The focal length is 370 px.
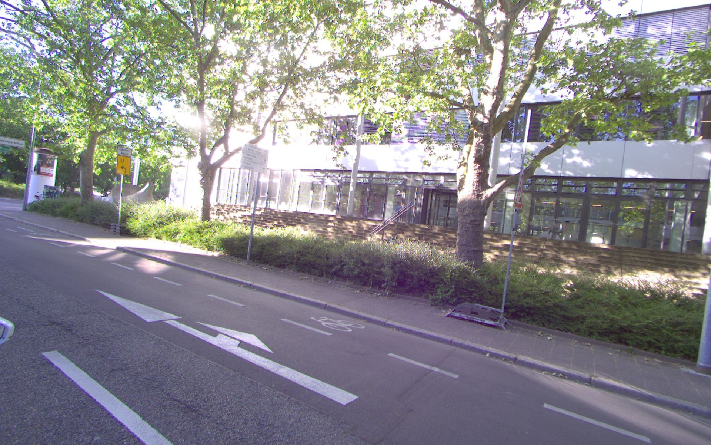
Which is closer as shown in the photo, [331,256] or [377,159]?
[331,256]

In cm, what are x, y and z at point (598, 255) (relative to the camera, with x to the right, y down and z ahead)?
(896, 81, 1355)

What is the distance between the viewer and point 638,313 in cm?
686

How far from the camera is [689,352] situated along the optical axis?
6077mm

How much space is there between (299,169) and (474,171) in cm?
2079

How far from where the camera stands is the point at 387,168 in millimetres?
23742

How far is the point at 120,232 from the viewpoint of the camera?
15.0 m

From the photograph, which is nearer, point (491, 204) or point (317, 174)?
point (491, 204)

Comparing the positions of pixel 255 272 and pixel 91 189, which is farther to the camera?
pixel 91 189

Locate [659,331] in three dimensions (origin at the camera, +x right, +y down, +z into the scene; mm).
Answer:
(5360, 1682, 6481)

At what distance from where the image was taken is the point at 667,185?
64.1 feet

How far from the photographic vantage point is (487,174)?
8670 millimetres

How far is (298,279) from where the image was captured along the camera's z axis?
9.76 m

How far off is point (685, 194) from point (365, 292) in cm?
1676

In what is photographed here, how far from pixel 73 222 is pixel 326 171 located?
49.5 ft

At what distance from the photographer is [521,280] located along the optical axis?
8.17 m

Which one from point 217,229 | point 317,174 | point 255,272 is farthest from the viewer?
point 317,174

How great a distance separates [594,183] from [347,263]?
1923 cm

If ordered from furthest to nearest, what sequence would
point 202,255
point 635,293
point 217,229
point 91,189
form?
point 91,189, point 217,229, point 202,255, point 635,293

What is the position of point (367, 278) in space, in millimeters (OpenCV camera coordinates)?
(272, 1117, 9298)

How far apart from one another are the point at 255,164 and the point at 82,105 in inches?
419

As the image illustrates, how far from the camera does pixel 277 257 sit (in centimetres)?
1104

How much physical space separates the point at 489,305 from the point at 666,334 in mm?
2937
